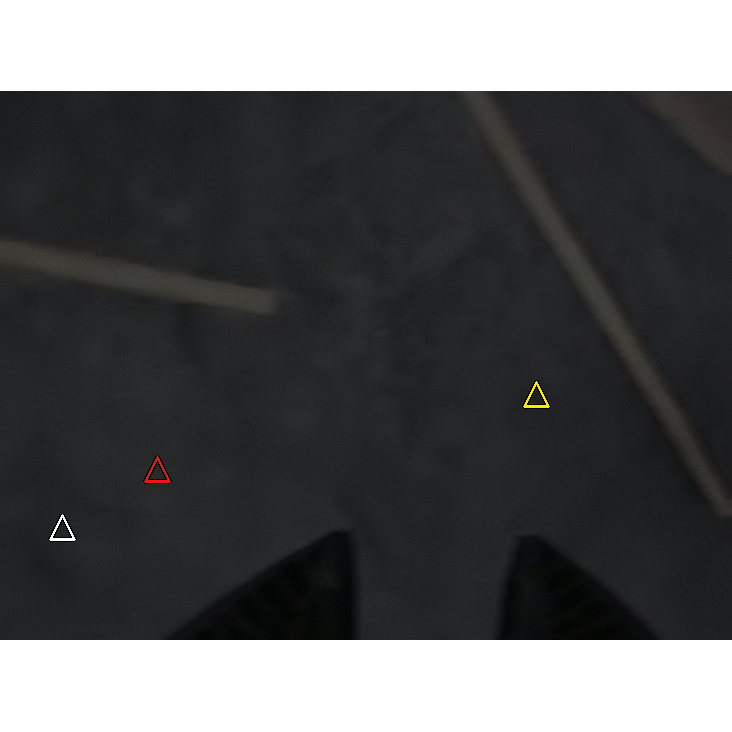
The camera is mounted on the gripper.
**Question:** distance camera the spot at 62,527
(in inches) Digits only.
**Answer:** 8.8

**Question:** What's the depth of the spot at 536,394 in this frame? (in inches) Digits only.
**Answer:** 9.0

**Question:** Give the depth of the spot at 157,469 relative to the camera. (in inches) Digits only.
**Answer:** 8.9

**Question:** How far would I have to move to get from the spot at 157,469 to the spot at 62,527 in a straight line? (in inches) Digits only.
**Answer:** 1.1

